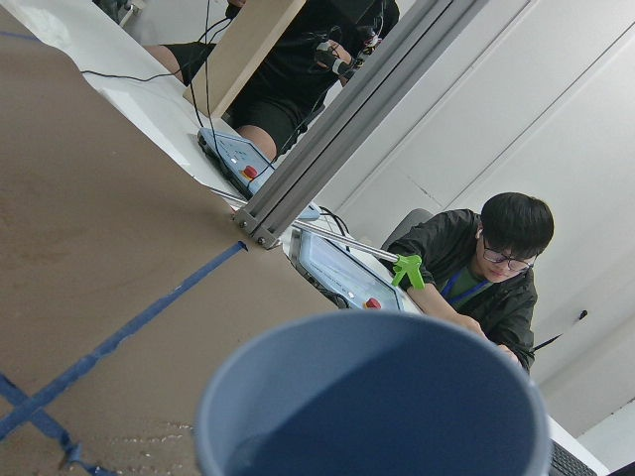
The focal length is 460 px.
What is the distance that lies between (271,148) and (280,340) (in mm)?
1264

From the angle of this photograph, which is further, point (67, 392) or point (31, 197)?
point (31, 197)

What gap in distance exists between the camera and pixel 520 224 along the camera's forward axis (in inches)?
49.55

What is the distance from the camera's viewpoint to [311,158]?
0.562 m

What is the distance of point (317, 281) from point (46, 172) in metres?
0.525

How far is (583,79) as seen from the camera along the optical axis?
2206 millimetres

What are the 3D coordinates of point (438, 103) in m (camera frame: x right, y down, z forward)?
(0.609, -0.679, 2.341)

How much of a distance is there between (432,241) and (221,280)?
1.012 metres

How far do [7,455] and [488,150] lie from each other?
243.5 cm

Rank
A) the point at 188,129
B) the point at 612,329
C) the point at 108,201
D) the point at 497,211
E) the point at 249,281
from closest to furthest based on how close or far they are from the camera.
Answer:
the point at 108,201, the point at 249,281, the point at 188,129, the point at 497,211, the point at 612,329

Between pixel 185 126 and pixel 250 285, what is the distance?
0.657 metres

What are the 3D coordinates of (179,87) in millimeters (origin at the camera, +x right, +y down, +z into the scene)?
(-380, -406, 1250)

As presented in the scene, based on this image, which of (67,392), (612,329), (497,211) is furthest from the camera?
(612,329)

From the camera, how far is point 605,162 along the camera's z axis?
228.4 cm

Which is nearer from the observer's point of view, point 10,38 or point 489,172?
point 10,38

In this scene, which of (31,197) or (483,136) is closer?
(31,197)

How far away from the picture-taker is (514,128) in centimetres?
231.7

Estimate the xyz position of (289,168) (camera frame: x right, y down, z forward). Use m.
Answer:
(-0.037, -0.085, 0.571)

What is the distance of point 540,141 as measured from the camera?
2.307 metres

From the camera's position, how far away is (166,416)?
31.9cm

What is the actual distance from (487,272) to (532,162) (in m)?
1.229

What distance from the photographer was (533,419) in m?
0.154

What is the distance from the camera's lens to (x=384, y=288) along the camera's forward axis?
1.081m
